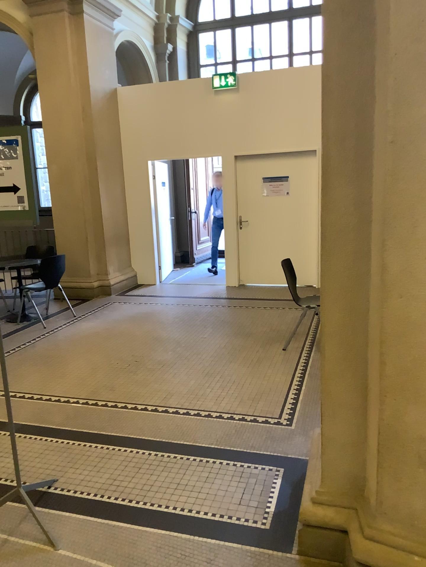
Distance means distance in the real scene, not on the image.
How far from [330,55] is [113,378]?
3053mm

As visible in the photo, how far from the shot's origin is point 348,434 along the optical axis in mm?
1910

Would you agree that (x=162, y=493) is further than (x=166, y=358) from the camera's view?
No

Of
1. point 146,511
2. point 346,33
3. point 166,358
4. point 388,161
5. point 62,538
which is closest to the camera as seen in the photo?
point 388,161

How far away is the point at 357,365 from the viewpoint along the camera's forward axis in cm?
185

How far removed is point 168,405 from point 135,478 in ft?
2.88

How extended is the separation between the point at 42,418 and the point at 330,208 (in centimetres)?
255

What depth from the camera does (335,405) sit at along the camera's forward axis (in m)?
1.91

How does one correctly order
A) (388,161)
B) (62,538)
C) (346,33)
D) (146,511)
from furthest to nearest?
(146,511)
(62,538)
(346,33)
(388,161)

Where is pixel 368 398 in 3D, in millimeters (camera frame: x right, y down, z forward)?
(597, 465, 1801)

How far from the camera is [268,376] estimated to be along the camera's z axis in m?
3.83

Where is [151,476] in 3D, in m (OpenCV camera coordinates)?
(-0.33, 1.08, 2.56)

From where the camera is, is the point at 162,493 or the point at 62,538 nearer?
the point at 62,538

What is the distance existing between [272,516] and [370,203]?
1.50 metres

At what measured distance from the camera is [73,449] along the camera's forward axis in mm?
2854

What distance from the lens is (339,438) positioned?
193 cm

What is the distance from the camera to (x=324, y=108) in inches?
67.2

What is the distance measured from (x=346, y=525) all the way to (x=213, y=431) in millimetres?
1244

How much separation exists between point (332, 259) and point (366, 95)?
1.94ft

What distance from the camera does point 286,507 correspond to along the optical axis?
2262 mm

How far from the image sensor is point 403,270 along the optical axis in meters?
1.50

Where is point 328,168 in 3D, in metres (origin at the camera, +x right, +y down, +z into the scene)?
(0.43, -0.40, 1.73)
